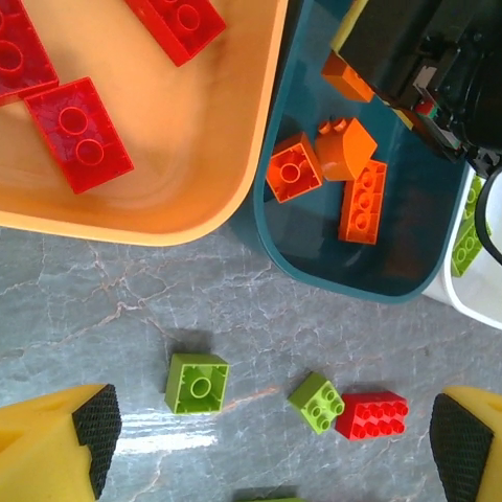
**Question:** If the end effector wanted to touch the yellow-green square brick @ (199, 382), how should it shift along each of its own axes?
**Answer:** 4.8 cm to the left, 11.5 cm down, 12.7 cm forward

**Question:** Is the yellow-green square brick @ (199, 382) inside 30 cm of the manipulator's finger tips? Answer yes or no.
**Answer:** yes

